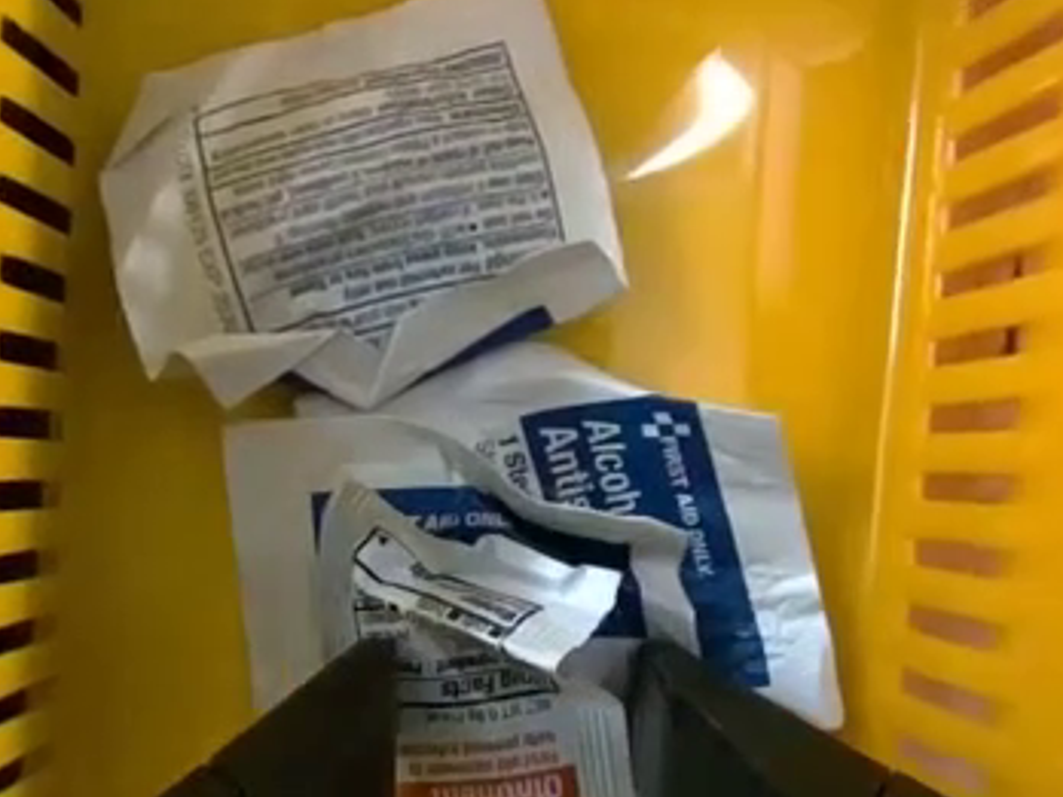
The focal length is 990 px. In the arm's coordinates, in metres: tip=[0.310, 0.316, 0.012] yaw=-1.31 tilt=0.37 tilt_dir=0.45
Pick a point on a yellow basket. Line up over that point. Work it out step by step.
Yellow basket: pixel (1021, 239)
Spot straight below the gripper: (524, 706)
Offset right in the image ≈ 0.045 m
Offset up in the image ≈ 0.046 m
Image right, in the arm's axes = (cos(yaw), sin(yaw)) = (cos(-1.31), sin(-1.31)) = (0.258, -0.966)
Image up, in the arm's axes = (-sin(yaw), cos(yaw)) = (0.966, 0.258)
Move = offset right * image right + offset up * image up = 0.045 * (0.258, -0.966) + 0.046 * (0.966, 0.258) = (0.056, -0.032) m
New position = tip + move = (0.310, 0.316) + (0.056, -0.032) = (0.366, 0.284) m
Length of the move = sqrt(0.056^2 + (-0.032)^2) = 0.064 m
Lined up to begin with (within 0.02 m)? 0.064 >= 0.02, so no
